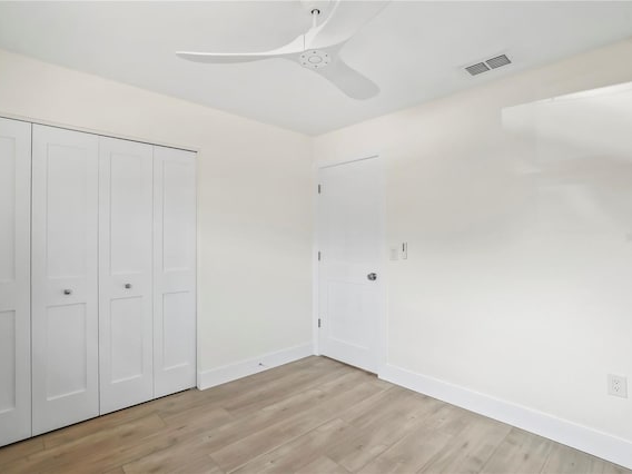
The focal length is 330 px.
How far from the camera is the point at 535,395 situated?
2297 mm

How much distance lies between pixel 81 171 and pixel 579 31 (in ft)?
10.7

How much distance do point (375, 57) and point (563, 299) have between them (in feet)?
6.54

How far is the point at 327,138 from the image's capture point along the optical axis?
374 cm

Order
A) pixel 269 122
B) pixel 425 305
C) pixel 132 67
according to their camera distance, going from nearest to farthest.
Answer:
pixel 132 67
pixel 425 305
pixel 269 122

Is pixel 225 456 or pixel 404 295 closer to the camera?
pixel 225 456

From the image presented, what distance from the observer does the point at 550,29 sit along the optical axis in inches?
74.6

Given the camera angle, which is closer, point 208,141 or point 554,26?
point 554,26

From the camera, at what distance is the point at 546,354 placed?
2257mm

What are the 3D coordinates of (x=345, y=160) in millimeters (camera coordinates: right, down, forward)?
(310, -806, 3523)

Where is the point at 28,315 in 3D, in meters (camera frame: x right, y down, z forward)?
(-1.87, 0.51, 2.13)

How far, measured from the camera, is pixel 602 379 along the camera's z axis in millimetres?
2066

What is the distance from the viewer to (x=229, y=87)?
2.56 meters

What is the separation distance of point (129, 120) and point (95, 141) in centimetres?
31

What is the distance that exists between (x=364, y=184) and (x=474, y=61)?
1.42 meters

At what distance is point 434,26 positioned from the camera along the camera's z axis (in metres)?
1.85

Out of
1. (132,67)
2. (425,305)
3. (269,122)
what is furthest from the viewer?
(269,122)

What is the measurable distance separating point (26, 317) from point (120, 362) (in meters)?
0.70

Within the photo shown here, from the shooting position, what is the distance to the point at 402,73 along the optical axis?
2.39 m

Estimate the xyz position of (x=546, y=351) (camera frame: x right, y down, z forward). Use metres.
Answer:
(1.54, 0.76, 2.26)

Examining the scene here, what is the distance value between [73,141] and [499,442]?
3.50m

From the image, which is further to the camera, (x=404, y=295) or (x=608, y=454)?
(x=404, y=295)

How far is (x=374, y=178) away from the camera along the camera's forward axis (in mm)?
3276
